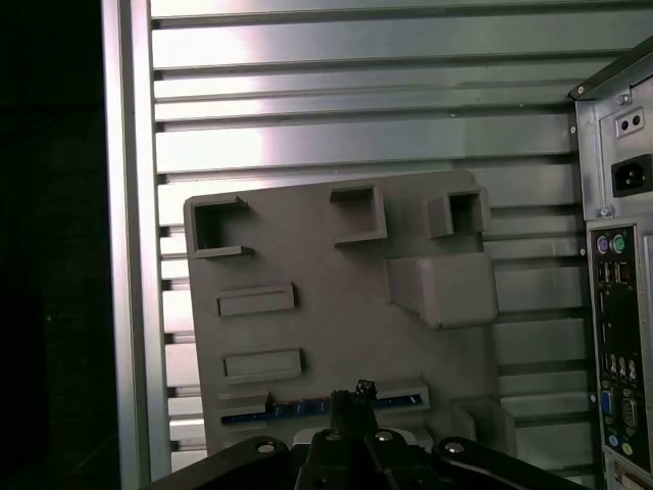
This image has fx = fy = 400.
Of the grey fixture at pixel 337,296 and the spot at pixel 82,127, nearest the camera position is the grey fixture at pixel 337,296.
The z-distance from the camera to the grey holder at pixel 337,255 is 29.6 cm.
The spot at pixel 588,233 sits 29.4 cm from the camera.
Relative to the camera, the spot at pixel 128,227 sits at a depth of 30.0 cm.
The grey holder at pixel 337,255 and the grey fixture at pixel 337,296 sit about 3.0 cm from each other.
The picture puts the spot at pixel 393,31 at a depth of 30.9 cm.
